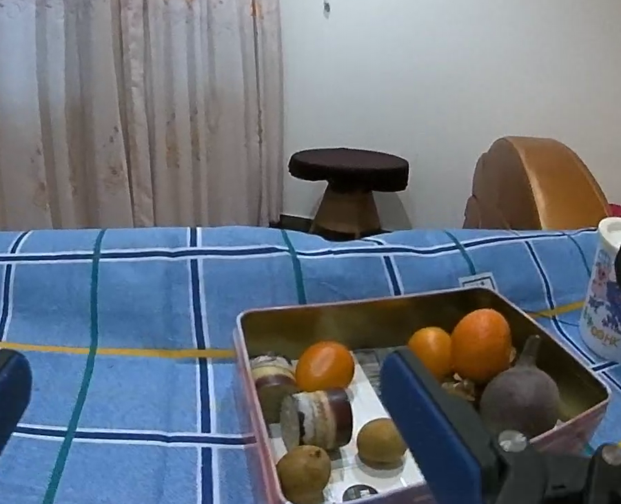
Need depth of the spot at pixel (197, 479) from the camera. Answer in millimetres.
189 millimetres.
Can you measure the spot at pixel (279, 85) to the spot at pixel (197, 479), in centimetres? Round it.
Around 242 centimetres, point to point.
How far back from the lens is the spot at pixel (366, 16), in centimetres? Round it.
Estimated at 221 centimetres.
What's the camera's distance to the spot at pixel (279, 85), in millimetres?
It's about 2348 millimetres away.
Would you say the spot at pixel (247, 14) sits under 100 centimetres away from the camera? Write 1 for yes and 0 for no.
0
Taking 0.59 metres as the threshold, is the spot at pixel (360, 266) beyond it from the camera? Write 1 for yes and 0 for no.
0
